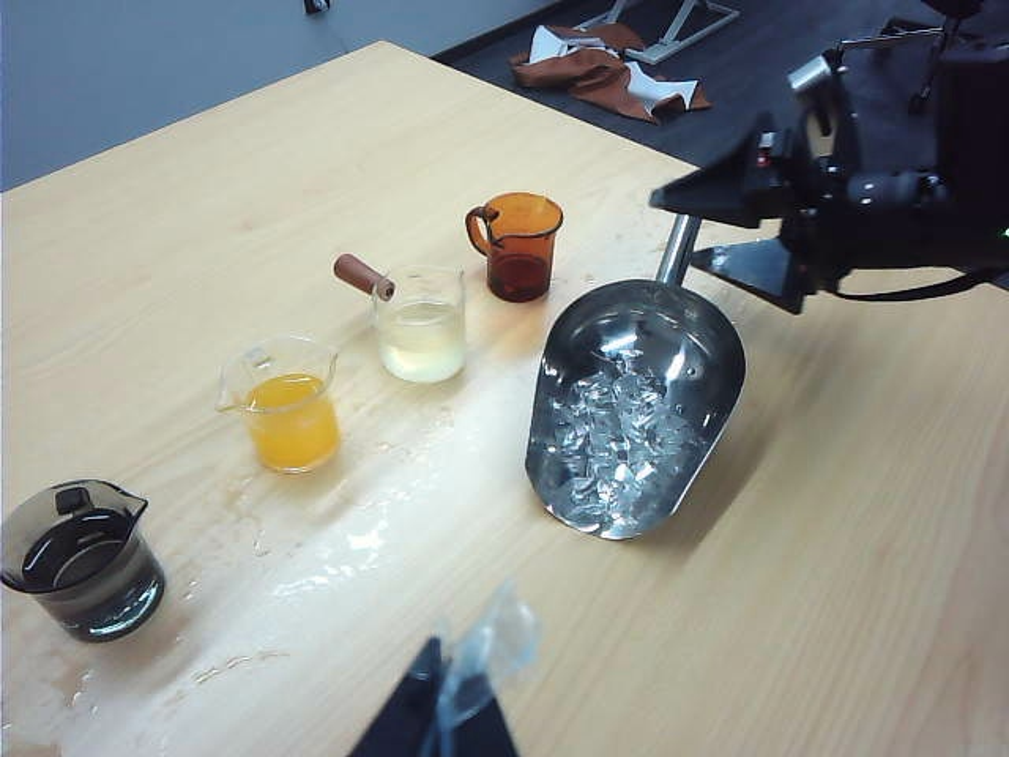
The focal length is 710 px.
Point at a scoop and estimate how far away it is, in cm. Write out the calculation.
Position in the image: (639, 395)
Endpoints: (549, 331), (729, 416)
Size in the image = √((729 − 549)² + (416 − 331)²) = 199 px
Physical size ≈ 12.3 cm
Depth = focal length × physical size ÷ size in the image = 710 × 12.3 ÷ 199 = 43.9 cm
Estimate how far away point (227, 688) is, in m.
0.34
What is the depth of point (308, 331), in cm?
51.2
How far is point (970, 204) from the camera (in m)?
0.37
